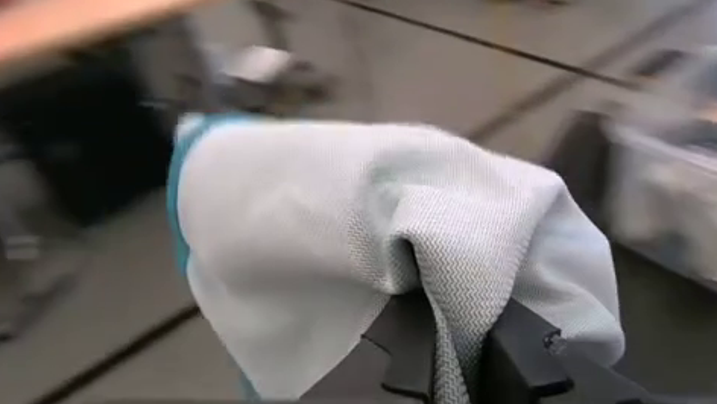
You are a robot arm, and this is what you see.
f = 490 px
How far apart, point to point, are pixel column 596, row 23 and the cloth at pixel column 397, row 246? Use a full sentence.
The real-world distance between pixel column 596, row 23 and the cloth at pixel column 397, row 246 is approximately 369.8 centimeters.
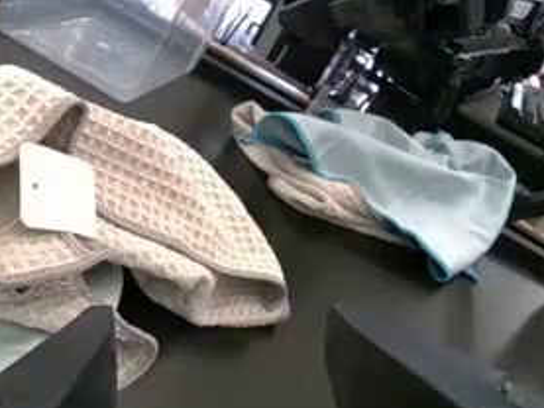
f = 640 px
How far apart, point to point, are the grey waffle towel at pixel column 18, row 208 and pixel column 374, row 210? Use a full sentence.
The real-world distance between the grey waffle towel at pixel column 18, row 208 and pixel column 374, row 210 is approximately 36.2 centimeters.
